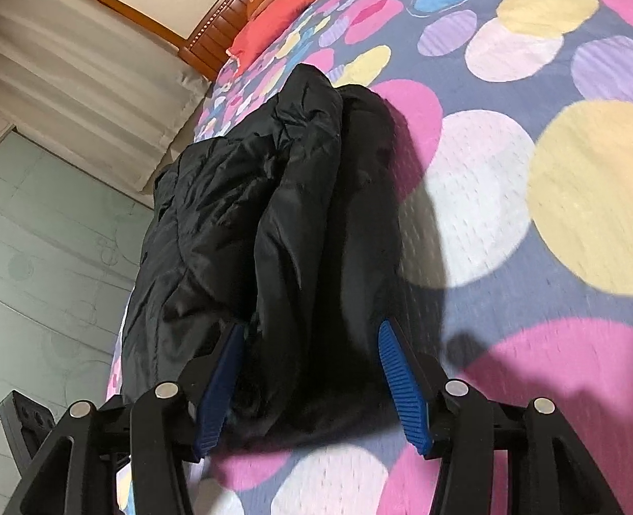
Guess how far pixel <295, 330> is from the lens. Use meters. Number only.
0.125

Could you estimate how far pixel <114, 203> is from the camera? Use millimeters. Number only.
2202

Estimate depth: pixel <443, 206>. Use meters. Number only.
0.174

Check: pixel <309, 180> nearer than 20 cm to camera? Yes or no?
yes

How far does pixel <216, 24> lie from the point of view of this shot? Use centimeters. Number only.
136.7

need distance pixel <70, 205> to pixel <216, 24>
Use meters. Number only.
1.715

